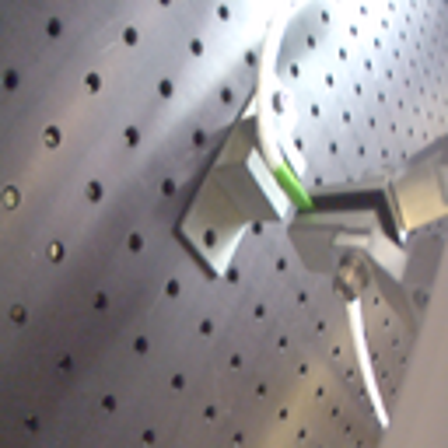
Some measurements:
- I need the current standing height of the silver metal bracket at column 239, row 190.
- 29 millimetres.
